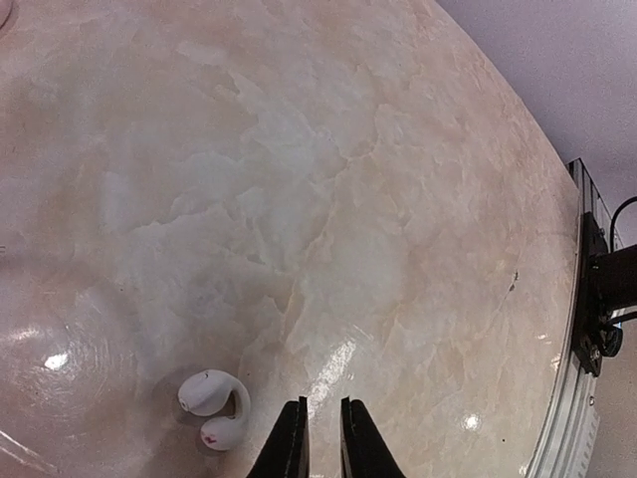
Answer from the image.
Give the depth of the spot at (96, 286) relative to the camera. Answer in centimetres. 10.4
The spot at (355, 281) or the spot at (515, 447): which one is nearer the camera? spot at (355, 281)
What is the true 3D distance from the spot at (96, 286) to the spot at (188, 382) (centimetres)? 4.6
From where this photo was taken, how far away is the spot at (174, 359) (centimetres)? 11.1
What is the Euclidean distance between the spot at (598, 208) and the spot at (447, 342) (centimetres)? 42.3
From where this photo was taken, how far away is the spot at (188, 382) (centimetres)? 10.5
